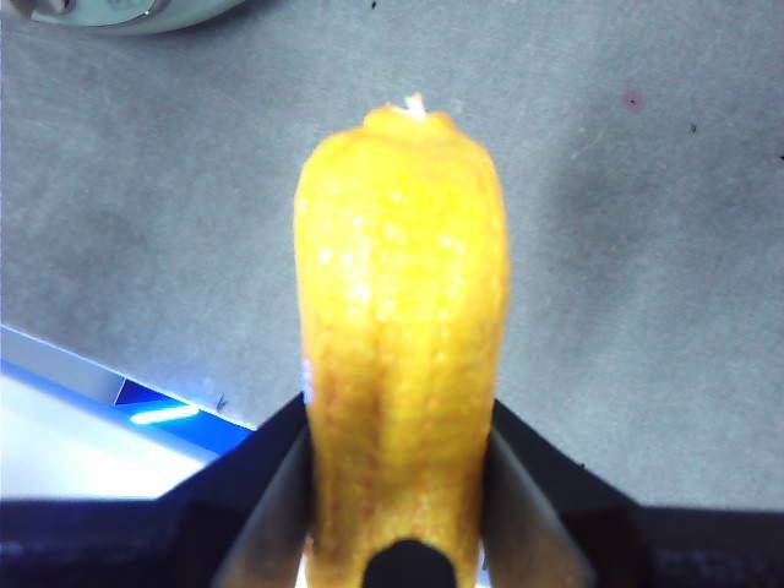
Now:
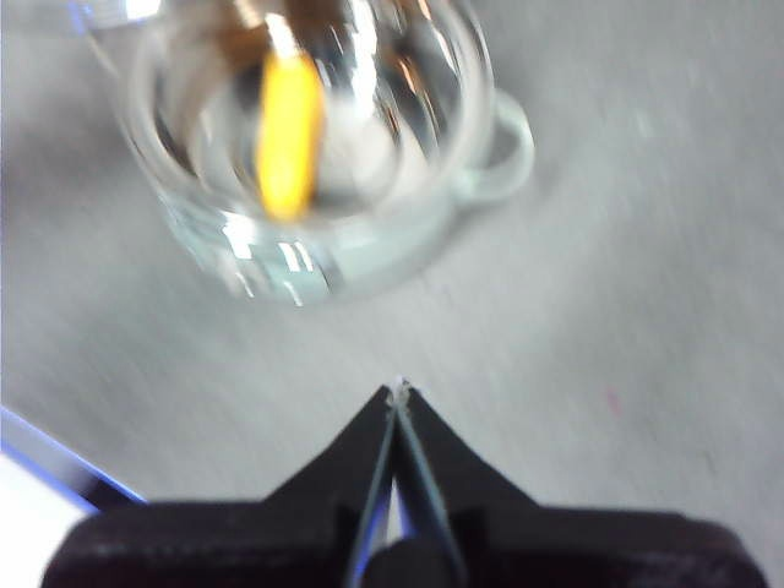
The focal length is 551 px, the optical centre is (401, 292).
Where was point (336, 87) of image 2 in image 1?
out of view
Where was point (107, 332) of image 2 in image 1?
out of view
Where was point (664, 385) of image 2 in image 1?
[703, 63]
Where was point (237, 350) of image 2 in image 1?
[109, 145]
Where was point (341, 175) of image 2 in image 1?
out of view
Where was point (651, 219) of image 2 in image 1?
out of view
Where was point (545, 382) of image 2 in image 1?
[529, 97]
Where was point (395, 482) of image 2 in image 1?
on the gripper
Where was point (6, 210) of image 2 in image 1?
out of view
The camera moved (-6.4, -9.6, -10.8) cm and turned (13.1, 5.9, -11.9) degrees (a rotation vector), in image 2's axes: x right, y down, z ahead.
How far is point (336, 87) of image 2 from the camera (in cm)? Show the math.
In image 1: out of view, so can't triangulate
Depth by eye ≈ 46.3 cm
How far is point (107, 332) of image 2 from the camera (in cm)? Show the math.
In image 1: out of view, so can't triangulate
Depth by eye ≈ 42.9 cm
